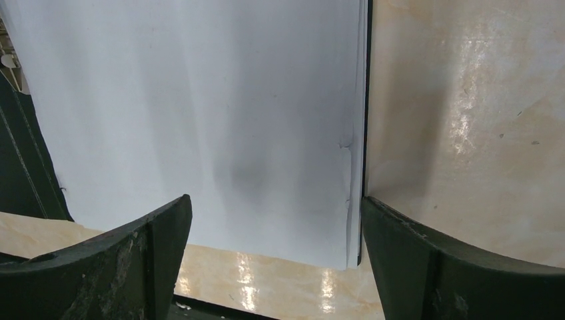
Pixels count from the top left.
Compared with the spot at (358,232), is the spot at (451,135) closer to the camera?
Yes
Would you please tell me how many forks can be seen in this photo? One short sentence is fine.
There are no forks in view.
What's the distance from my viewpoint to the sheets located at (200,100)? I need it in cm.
15.6 cm
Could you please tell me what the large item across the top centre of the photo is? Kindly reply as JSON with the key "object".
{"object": "flat white rectangular item with a clear plastic edge, like a document file"}
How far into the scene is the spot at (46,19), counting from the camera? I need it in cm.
16.4 cm
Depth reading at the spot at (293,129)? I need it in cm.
14.7 cm
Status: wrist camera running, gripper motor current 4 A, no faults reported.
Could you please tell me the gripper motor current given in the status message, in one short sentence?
The gripper motor current is 4 A.
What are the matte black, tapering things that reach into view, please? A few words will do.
The gripper's fingers.
